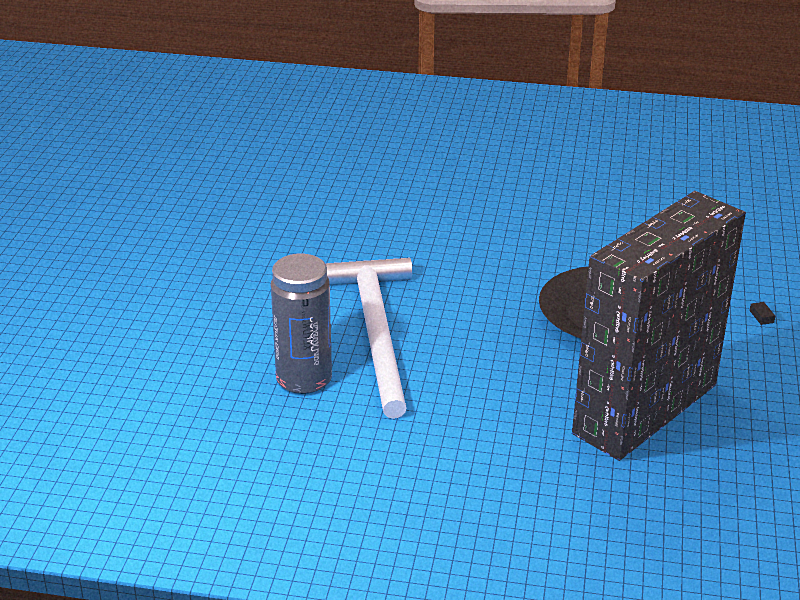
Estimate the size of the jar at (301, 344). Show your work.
Actual size ~ 15.4 cm
Edge pixels: (299, 254), (303, 393)
Size in the image = sqrt((303 - 299)**2 + (393 - 254)**2) = 139 px
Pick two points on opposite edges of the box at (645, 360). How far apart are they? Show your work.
Actual size ~ 25.8 cm
Edge pixels: (630, 452), (673, 204)
Size in the image = sqrt((673 - 630)**2 + (452 - 204)**2) = 252 px
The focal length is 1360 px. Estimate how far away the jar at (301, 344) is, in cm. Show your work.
Distance = focal length * actual size / size in the image = 1360 * 15.4 / 139 = 150.7 cm
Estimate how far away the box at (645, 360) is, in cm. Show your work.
Distance = focal length * actual size / size in the image = 1360 * 25.8 / 252 = 139.2 cm
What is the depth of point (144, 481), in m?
1.365
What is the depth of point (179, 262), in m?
1.699
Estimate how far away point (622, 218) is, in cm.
179.4
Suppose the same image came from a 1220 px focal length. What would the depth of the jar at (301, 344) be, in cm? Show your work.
Distance = focal length * actual size / size in the image = 1220 * 15.4 / 139 = 135.2 cm
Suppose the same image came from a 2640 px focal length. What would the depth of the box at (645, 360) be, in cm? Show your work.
Distance = focal length * actual size / size in the image = 2640 * 25.8 / 252 = 270.3 cm
